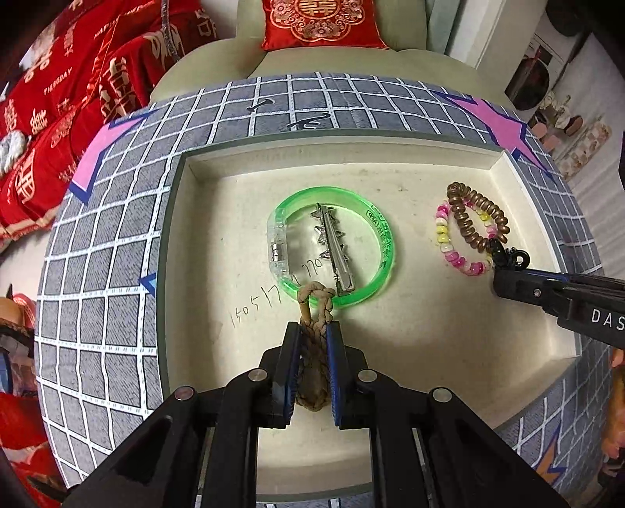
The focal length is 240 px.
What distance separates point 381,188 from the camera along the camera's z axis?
168 millimetres

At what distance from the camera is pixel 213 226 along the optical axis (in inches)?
5.97

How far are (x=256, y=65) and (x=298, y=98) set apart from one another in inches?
17.37

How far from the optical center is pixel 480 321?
13.5 cm

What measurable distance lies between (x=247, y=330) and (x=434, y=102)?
333mm

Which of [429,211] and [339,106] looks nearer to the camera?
[429,211]

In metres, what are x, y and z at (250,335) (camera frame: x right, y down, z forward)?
(-0.036, 0.038, 0.128)

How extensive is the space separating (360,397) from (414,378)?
7.3 cm

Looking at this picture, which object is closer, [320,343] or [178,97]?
[320,343]

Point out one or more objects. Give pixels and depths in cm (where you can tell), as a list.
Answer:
- green bangle [385,242]
- cream tray [391,156]: 17.3 cm
- metal hair clip [335,246]: 14.1 cm
- braided cord bracelet [315,352]

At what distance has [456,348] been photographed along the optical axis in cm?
12.9

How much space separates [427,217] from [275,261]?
0.370 feet

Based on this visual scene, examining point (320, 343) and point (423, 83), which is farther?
point (423, 83)

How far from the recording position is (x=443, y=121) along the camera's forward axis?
0.717ft

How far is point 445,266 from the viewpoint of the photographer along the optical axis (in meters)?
0.147

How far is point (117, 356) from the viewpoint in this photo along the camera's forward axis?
0.387 ft

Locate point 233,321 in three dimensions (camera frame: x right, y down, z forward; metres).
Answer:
(-0.047, 0.031, 0.130)

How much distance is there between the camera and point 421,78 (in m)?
0.433
